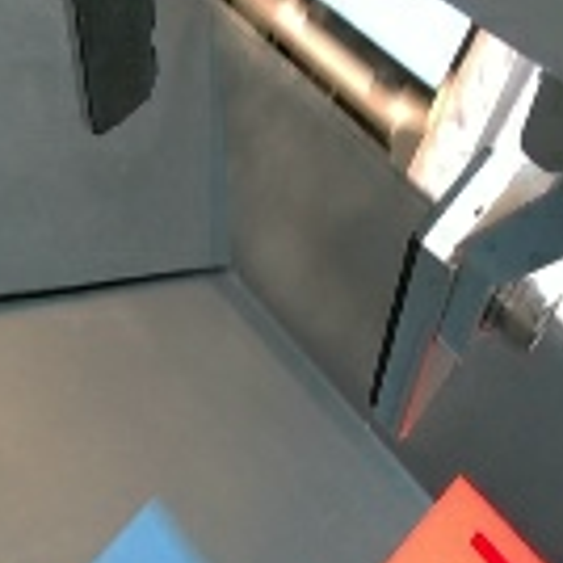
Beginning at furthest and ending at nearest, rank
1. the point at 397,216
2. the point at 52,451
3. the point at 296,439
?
the point at 397,216, the point at 296,439, the point at 52,451

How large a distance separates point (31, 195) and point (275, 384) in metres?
0.226

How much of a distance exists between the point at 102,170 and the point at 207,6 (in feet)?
0.712

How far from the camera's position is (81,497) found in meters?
0.349

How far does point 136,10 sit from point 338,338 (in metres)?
0.468

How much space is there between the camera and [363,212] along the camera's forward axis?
0.606m

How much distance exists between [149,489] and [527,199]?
1.057ft

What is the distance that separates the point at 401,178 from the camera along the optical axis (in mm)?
596

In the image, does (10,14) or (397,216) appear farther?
(397,216)

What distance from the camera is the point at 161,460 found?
408 mm

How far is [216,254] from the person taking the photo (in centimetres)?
63.0

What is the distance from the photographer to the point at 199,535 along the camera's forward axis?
0.381 m

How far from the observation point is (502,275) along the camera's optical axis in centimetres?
10.8

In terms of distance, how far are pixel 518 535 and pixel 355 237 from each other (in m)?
0.232

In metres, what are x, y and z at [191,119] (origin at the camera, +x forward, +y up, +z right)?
(0.623, 0.114, -0.086)

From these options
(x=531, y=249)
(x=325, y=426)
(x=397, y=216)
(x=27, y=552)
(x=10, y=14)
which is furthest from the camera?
(x=397, y=216)

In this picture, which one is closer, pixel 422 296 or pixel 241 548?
pixel 422 296

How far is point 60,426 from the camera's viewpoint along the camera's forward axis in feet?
1.241

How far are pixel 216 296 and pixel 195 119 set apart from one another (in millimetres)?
131

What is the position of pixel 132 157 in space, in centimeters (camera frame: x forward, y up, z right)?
(54.6, 7.7, -12.5)

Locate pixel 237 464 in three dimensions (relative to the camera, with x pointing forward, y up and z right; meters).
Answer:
(0.447, -0.095, -0.031)

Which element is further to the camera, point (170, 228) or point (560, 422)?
point (170, 228)

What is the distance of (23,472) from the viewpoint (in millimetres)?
338
